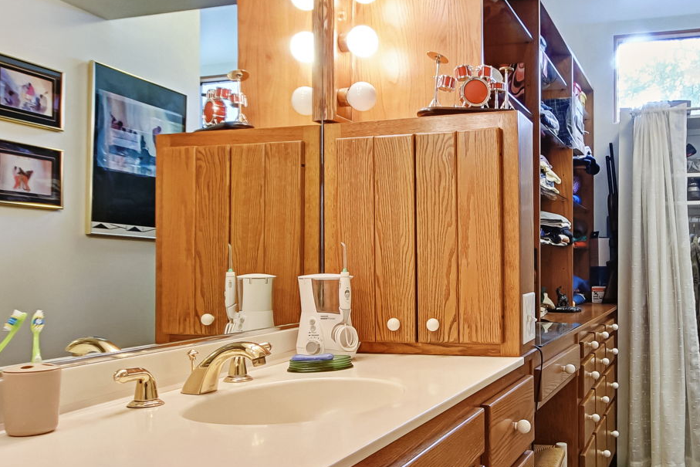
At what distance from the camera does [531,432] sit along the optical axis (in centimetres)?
170

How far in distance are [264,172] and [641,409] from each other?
2.57 metres

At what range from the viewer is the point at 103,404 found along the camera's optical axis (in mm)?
1335

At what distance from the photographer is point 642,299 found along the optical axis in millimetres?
3373

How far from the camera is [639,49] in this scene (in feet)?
12.9

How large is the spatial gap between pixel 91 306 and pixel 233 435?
0.49m

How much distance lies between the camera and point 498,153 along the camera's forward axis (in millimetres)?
1804

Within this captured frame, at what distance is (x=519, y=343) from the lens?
5.75ft

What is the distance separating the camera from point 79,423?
1.18m

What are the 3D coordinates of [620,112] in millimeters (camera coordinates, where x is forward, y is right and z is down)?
(3916, 1748, -786)

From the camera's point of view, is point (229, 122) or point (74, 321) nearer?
point (74, 321)

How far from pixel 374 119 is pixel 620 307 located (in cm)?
212

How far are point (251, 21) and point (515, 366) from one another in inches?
46.7

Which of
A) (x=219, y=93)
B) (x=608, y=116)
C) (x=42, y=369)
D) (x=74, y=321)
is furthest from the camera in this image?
(x=608, y=116)

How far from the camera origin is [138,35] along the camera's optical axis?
1.52 meters

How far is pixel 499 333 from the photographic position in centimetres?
177

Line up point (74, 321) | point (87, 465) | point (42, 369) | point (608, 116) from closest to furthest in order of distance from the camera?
point (87, 465) → point (42, 369) → point (74, 321) → point (608, 116)

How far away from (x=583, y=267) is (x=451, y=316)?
222 centimetres

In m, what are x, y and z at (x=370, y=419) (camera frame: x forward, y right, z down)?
(1.07, 0.04, 0.30)

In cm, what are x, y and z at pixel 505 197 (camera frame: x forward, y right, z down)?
(180, 45, -10)

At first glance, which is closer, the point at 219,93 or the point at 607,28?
the point at 219,93

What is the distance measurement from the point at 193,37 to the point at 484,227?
87cm

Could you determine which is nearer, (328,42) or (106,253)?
(106,253)
